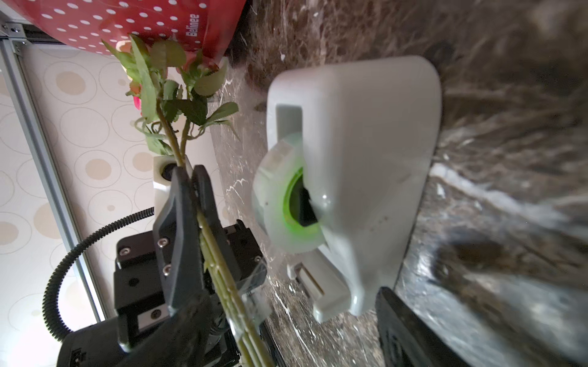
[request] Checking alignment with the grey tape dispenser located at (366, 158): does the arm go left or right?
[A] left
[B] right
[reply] B
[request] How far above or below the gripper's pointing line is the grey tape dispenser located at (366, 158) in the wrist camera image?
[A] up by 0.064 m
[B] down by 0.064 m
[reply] A
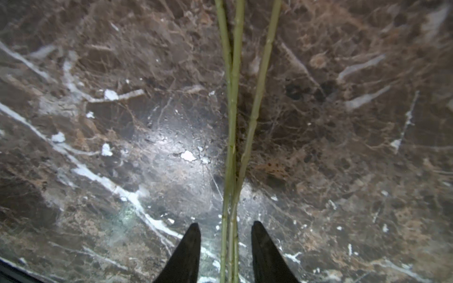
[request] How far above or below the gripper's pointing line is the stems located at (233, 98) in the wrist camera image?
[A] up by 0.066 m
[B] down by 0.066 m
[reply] A
